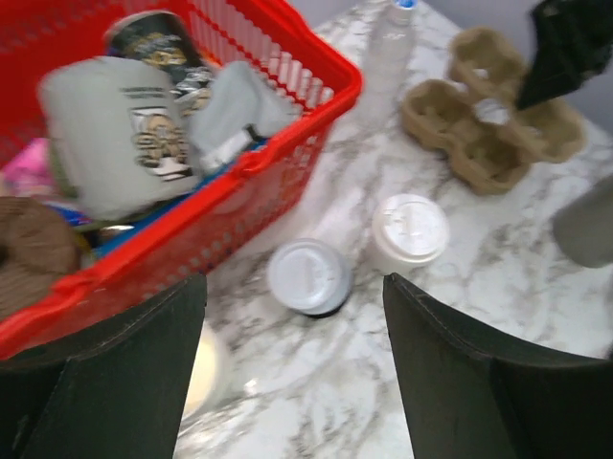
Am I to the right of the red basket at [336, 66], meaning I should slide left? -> No.
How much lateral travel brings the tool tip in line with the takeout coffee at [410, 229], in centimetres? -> 12.1 cm right.
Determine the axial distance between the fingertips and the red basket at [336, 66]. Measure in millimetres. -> 268 mm.
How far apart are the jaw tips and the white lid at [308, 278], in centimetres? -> 32.9 cm.
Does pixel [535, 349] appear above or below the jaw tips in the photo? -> Below.
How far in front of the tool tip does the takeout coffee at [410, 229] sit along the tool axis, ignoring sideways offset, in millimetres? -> 194 mm.
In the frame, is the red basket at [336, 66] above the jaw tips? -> Yes.
